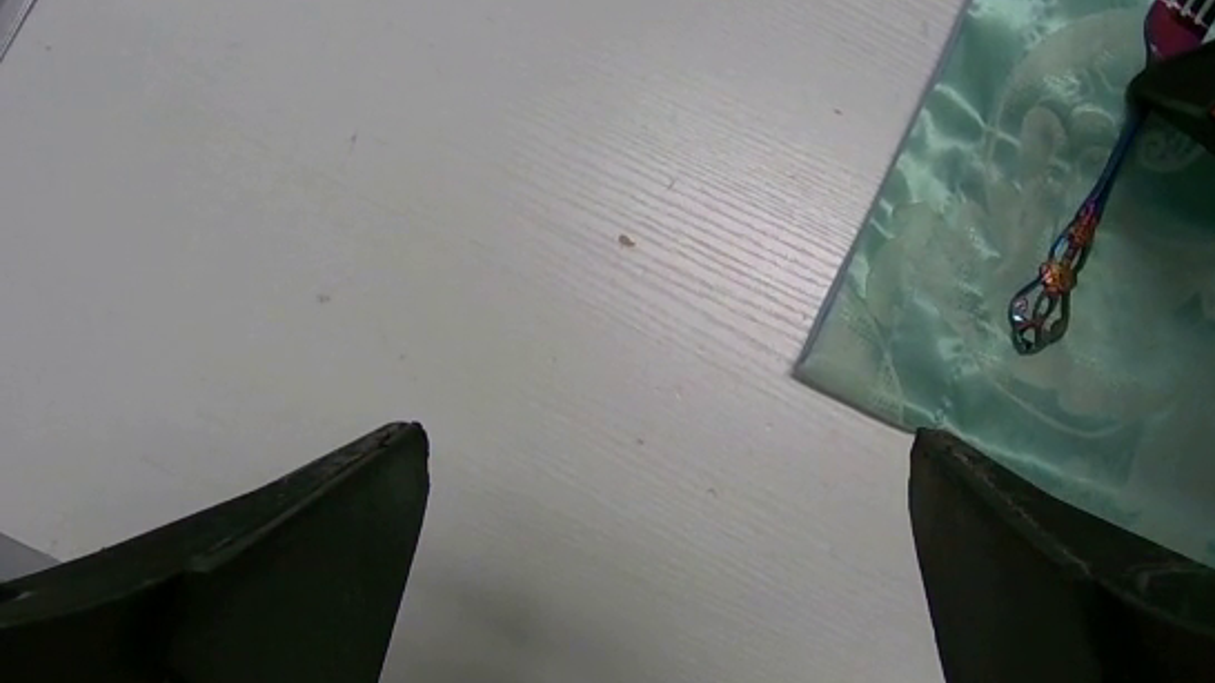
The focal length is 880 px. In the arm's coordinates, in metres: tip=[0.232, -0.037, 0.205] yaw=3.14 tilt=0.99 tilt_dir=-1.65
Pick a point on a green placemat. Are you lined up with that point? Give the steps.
Green placemat: at (1209, 408)
Going straight down, the gripper lands at: (630, 440)
Error right in the picture ≈ 0.234 m
Error up in the picture ≈ 0.012 m
Picture right, in the arm's axes = (cos(yaw), sin(yaw)) = (cos(3.14), sin(3.14)) = (-1.000, 0.002)
Picture up, in the arm's axes = (-sin(yaw), cos(yaw)) = (-0.002, -1.000)
Move = error right · picture right + error up · picture up = 0.234 · (-1.000, 0.002) + 0.012 · (-0.002, -1.000) = (-0.234, -0.012) m
Goal = tip + move = (0.232, -0.037) + (-0.234, -0.012) = (-0.002, -0.049) m
Distance to move = √((-0.234)² + (-0.012)²) = 0.234 m
Lined up (within 0.02 m)? 0.234 ≥ 0.02, so no
